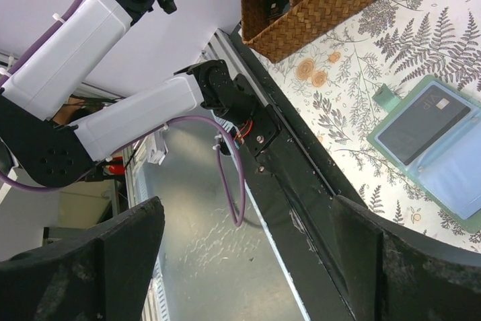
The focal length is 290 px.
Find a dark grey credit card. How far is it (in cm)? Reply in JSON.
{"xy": [435, 112], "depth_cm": 32.4}
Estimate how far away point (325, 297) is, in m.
0.376
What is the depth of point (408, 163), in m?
0.333
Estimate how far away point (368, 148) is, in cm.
38.2
